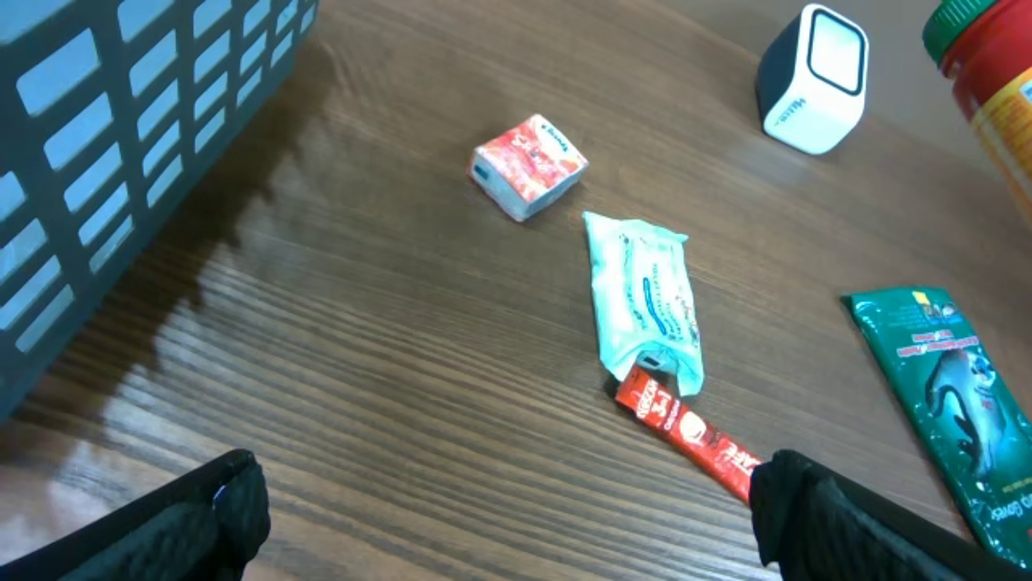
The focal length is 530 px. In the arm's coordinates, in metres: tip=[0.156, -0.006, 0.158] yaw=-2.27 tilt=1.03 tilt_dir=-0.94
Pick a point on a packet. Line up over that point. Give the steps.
Packet: at (647, 323)
Going straight down, the gripper lands at: (373, 547)
Offset right in the picture ≈ 0.138 m
Offset up in the picture ≈ 0.122 m
Picture right, in the arm's axes = (cos(yaw), sin(yaw)) = (cos(-2.27), sin(-2.27)) = (-0.644, -0.765)
Picture up, in the arm's axes = (-sin(yaw), cos(yaw)) = (0.765, -0.644)
Move = offset right × picture right + offset up × picture up = 0.138 × (-0.644, -0.765) + 0.122 × (0.765, -0.644) = (0.004, -0.184) m
Target = tip + move = (0.156, -0.006) + (0.004, -0.184) = (0.160, -0.190) m
Length of the move = √(0.004² + (-0.184)²) = 0.184 m
Lined up before moving (within 0.02 m)? 0.184 ≥ 0.02, so no
